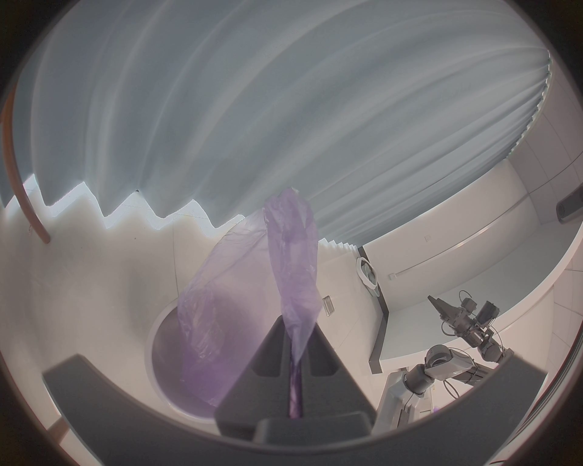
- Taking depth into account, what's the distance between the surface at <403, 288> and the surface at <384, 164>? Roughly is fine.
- roughly 72 in
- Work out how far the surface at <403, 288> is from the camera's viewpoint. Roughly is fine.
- roughly 67 in
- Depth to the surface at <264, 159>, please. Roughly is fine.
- roughly 14 in
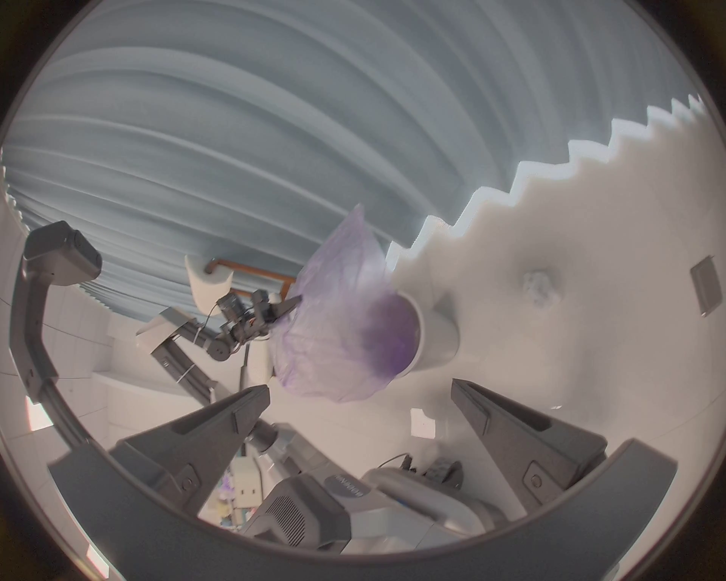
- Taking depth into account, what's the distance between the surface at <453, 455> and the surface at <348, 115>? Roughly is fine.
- roughly 35 in
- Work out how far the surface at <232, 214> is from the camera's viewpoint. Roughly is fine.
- roughly 24 in
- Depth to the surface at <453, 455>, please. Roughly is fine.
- roughly 17 in
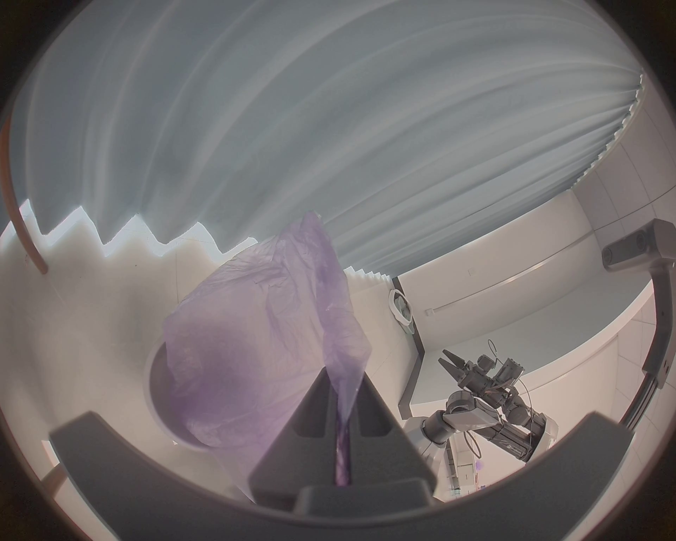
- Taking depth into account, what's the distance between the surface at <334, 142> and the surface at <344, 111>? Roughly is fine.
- roughly 3 in
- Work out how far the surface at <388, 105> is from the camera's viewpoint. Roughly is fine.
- roughly 10 in
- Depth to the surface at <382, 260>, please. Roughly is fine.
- roughly 52 in
